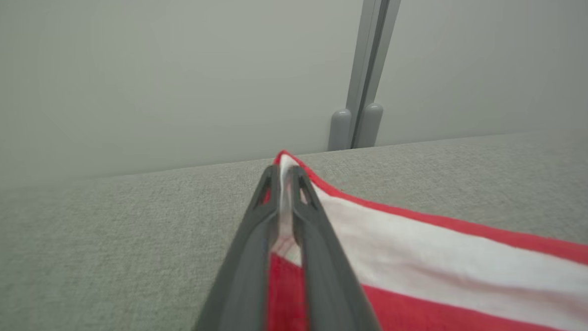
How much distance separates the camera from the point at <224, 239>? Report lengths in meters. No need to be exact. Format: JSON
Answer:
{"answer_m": 0.14}
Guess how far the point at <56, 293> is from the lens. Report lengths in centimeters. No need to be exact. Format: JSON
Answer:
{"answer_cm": 12}
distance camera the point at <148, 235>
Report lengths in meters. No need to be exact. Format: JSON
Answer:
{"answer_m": 0.14}
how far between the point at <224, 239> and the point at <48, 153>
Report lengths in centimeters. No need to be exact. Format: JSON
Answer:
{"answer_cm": 55}
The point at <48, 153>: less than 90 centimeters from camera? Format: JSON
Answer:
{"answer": true}
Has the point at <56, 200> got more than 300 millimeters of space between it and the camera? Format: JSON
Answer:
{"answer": false}
